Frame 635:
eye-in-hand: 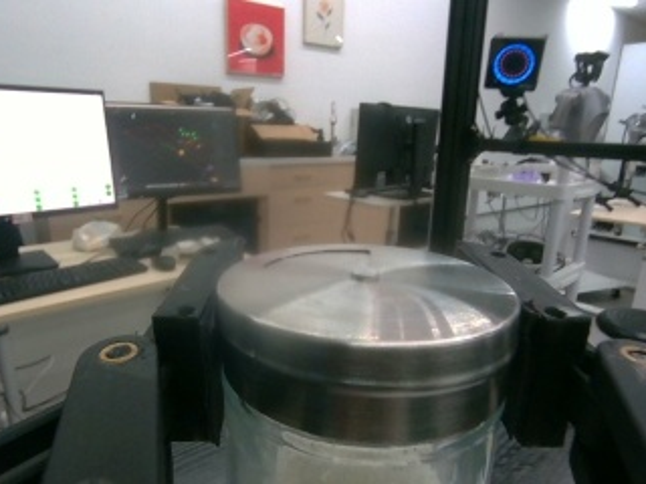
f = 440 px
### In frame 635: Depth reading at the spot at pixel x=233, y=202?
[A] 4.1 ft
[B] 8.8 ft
B

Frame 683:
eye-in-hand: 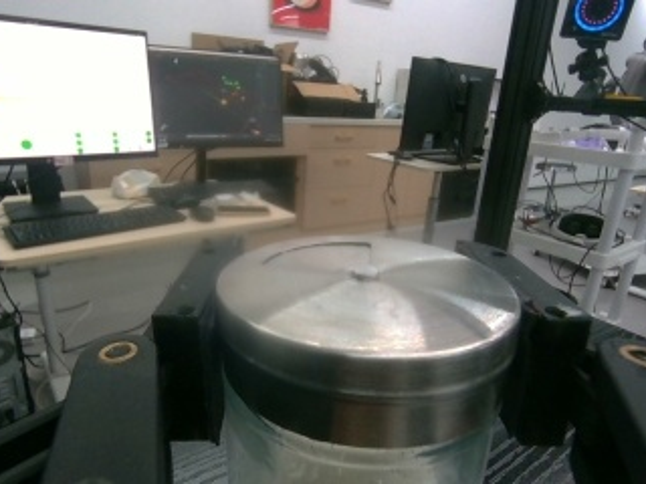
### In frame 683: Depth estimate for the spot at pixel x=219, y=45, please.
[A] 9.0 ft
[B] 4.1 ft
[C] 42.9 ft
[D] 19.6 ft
A

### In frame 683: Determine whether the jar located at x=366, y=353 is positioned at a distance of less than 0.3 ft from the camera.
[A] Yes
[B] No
A

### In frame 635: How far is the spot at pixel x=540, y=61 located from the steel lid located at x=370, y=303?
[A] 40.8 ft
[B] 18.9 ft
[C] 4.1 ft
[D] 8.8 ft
C

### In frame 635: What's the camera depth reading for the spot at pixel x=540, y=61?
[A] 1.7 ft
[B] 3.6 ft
B

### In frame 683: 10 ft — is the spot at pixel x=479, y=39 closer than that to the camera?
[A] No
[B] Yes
A

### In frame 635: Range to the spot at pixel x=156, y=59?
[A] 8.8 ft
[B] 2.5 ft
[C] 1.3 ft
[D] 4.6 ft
A

